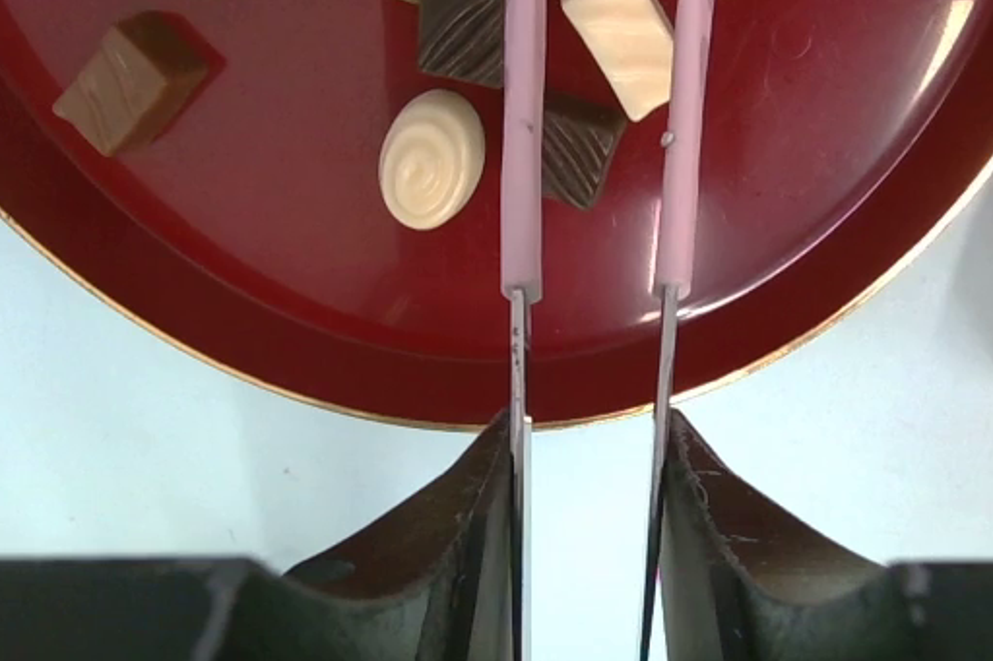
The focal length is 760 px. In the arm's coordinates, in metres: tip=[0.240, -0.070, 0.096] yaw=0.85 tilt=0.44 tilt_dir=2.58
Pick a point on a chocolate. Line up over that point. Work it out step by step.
Chocolate: at (142, 76)
Where the gripper would land: (614, 263)
Error right in the image: about -0.120 m
Error up in the image: about 0.056 m
Image right, in the arm's axes = (cos(yaw), sin(yaw)) = (cos(0.85), sin(0.85)) = (0.660, 0.751)
Image up, in the arm's axes = (-sin(yaw), cos(yaw)) = (-0.751, 0.660)
Move = error right * image right + error up * image up = -0.120 * (0.660, 0.751) + 0.056 * (-0.751, 0.660) = (-0.121, -0.053) m
Goal = tip + move = (0.240, -0.070) + (-0.121, -0.053) = (0.119, -0.123) m
Distance to move = sqrt((-0.121)^2 + (-0.053)^2) = 0.132 m
Lined up to begin with (within 0.02 m)? 0.132 >= 0.02, so no
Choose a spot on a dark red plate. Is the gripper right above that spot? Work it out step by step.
Dark red plate: at (896, 28)
Where the gripper would land: (614, 263)
Error right in the image: about 0.071 m
Error up in the image: about 0.065 m
Image right, in the arm's axes = (cos(yaw), sin(yaw)) = (cos(0.85), sin(0.85)) = (0.660, 0.751)
Image up, in the arm's axes = (-sin(yaw), cos(yaw)) = (-0.751, 0.660)
Move = error right * image right + error up * image up = 0.071 * (0.660, 0.751) + 0.065 * (-0.751, 0.660) = (-0.002, 0.096) m
Goal = tip + move = (0.240, -0.070) + (-0.002, 0.096) = (0.238, 0.026) m
Distance to move = sqrt((-0.002)^2 + 0.096^2) = 0.096 m
Lined up (within 0.02 m)? 0.096 >= 0.02, so no
